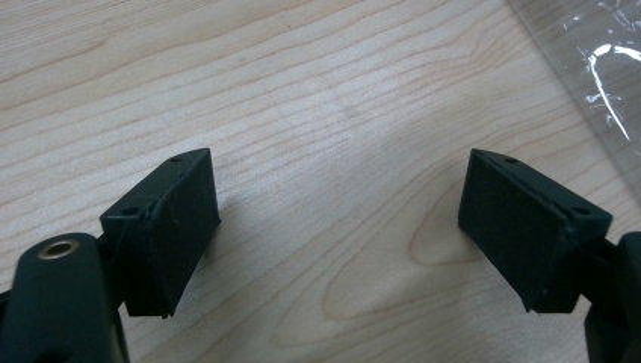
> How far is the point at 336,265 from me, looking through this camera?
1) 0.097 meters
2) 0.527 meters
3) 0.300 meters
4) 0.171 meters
1) 0.097 meters
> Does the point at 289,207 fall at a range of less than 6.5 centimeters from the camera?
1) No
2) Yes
1) No
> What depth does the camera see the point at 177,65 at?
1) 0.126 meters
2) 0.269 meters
1) 0.126 meters
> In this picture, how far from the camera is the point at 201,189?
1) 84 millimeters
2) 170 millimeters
1) 84 millimeters
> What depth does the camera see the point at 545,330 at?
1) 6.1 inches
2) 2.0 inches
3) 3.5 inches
3) 3.5 inches
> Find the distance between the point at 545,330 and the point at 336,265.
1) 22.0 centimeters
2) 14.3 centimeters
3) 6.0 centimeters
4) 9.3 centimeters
3) 6.0 centimeters
